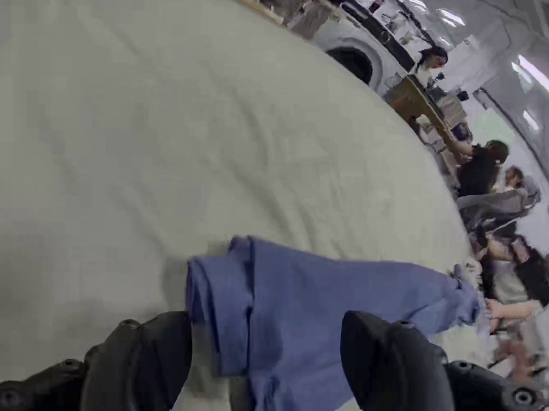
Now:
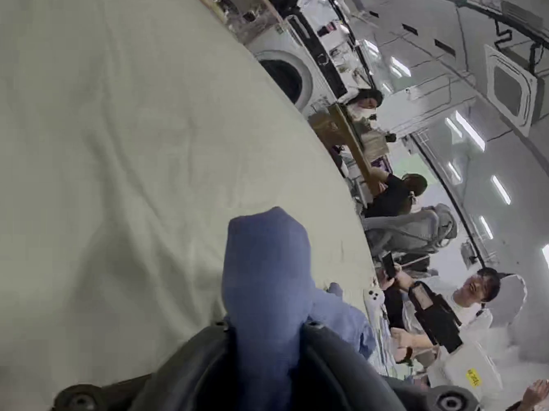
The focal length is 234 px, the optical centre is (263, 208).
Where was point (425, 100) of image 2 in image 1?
[486, 48]
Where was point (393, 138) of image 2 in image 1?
[465, 95]
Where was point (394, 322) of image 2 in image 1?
[488, 292]
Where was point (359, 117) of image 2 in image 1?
[429, 80]
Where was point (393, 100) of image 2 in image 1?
[456, 54]
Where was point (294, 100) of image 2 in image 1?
[368, 81]
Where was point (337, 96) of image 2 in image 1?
[407, 69]
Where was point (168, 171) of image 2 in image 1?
[334, 203]
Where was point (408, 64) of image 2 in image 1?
[457, 12]
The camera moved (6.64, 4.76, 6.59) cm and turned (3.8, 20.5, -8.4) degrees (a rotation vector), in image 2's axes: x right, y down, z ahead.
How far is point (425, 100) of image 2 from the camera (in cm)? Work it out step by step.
In image 1: (486, 48)
Lens distortion: too large to triangulate
Depth by eye ≈ 510.4 cm
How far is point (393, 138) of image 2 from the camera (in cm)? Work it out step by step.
In image 1: (465, 95)
Lens distortion: too large to triangulate
Depth by eye ≈ 392.0 cm
